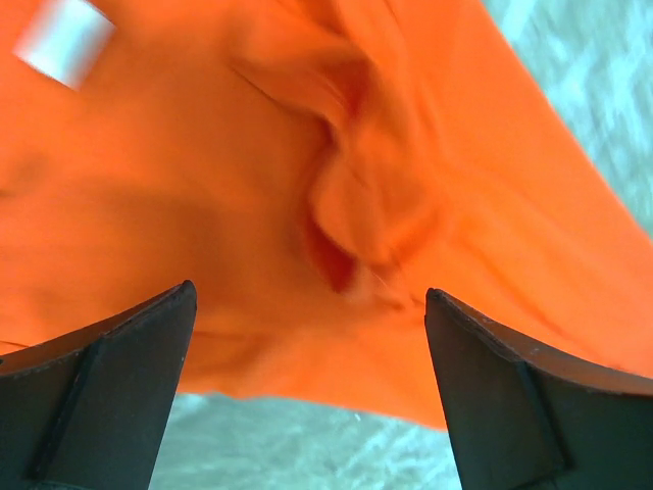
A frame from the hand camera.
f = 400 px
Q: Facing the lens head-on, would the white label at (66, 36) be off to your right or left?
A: right
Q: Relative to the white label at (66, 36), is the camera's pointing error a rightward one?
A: yes
